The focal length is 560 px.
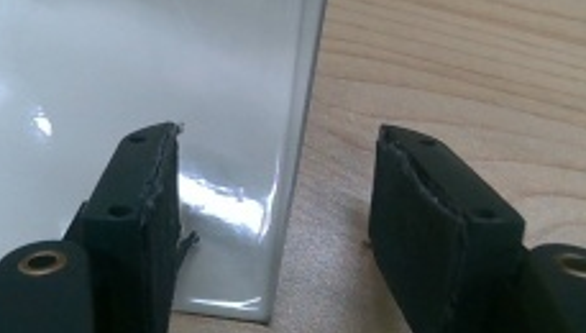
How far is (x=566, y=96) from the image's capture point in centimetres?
13.3

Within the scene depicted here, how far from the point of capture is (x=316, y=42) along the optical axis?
0.444 ft

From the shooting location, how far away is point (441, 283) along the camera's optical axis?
0.07 m

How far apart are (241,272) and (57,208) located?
0.04m

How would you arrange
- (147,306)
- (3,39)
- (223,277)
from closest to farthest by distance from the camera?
1. (147,306)
2. (223,277)
3. (3,39)

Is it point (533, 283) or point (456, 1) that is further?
point (456, 1)

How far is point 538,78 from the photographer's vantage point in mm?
135

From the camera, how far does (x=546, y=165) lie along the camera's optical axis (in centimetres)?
12.4

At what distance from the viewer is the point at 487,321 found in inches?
2.90

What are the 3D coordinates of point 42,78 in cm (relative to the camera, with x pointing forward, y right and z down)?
(12.3, -5.8, -2.1)

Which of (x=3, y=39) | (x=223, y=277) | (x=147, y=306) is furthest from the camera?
(x=3, y=39)

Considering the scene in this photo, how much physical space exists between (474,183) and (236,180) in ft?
0.17

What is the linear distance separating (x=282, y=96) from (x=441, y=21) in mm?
46

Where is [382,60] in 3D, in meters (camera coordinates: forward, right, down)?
(0.134, 0.021, -0.025)

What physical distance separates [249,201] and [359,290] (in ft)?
0.09

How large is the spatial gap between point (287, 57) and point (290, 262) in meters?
0.05

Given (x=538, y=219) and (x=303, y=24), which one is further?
(x=303, y=24)

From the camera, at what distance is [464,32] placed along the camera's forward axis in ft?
0.46

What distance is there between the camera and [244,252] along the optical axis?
0.356 ft

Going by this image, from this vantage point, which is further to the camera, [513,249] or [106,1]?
[106,1]

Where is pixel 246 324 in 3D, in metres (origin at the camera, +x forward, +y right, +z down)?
(0.102, -0.009, 0.029)

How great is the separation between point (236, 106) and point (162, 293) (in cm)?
6.1

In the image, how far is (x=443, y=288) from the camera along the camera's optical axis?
0.07 meters
